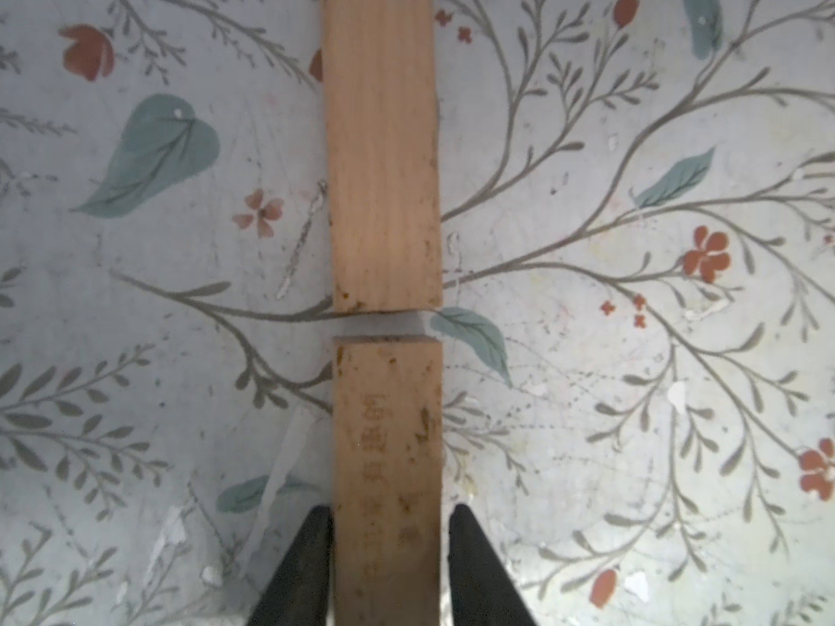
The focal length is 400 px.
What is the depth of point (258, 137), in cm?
9.4
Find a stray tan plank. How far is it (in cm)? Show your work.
Pixel: (373, 530)
Endpoints: (335, 498), (440, 497)
Apparent span = √((440 - 335)² + (498 - 497)²) = 105 px
Real span ≈ 2.2 cm
Distance from the camera = focal length · real span / apparent span = 400 · 2.2 / 105 = 8.4 cm
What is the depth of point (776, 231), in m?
0.117
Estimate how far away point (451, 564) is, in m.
0.091
